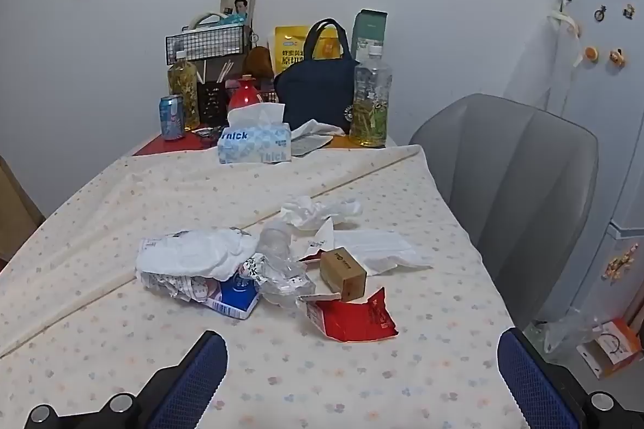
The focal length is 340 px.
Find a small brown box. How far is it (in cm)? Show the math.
Pixel: (343, 272)
Opposite edges: (320, 251), (364, 295)
Apparent size = √((364 − 320)² + (295 − 251)²) = 62 px
Physical size ≈ 6.1 cm
Depth = focal length × physical size / apparent size = 340 × 6.1 / 62 = 33.5 cm
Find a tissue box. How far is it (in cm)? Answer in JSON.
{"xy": [254, 140], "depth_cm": 56.8}
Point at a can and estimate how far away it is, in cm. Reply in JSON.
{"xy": [171, 117], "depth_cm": 70.1}
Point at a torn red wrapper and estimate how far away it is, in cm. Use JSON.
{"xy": [355, 318], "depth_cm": 30.0}
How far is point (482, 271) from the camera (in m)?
0.377
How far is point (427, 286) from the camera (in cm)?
34.9
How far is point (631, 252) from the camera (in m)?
0.925
